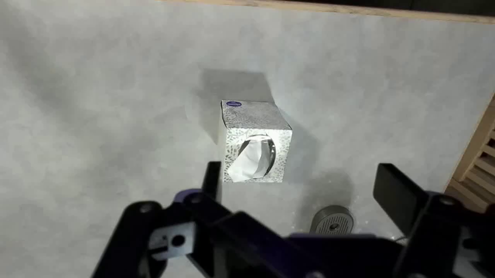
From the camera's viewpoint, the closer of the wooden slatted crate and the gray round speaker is the gray round speaker.
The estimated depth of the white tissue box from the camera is 48 centimetres.
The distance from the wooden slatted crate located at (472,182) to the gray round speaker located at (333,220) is 74 centimetres.
